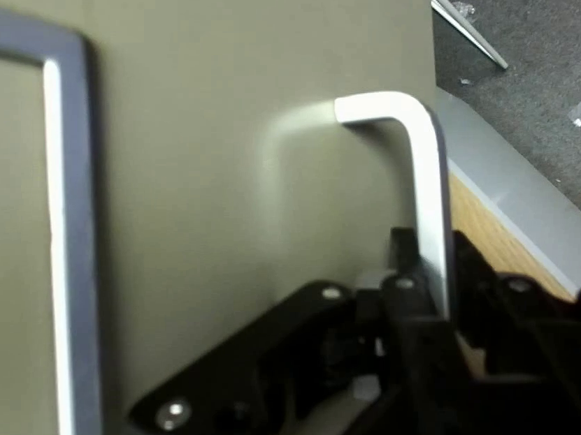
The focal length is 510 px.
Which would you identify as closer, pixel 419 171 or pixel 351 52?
pixel 419 171

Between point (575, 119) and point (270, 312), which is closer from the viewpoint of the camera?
point (270, 312)

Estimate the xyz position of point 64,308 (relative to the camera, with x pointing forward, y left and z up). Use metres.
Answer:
(0.102, 0.043, -0.018)

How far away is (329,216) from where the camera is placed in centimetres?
16.4

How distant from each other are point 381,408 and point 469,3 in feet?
4.484

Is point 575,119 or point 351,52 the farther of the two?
point 575,119

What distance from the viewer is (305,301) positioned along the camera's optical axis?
0.117 metres

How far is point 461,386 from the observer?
0.273 ft

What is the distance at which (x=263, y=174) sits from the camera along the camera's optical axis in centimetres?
14.6

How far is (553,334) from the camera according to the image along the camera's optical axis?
9.6 cm

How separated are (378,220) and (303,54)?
6.2 centimetres

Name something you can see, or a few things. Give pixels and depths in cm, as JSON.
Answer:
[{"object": "drawer handle", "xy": [428, 174], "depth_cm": 15.0}]

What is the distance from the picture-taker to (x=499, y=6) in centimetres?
120.4

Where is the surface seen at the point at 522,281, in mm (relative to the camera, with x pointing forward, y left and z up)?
(125, -58, -16)

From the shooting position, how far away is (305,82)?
16.3 centimetres

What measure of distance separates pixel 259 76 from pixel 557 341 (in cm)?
10.3

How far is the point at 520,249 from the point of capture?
0.346 meters

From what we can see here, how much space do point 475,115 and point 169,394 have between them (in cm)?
110.2
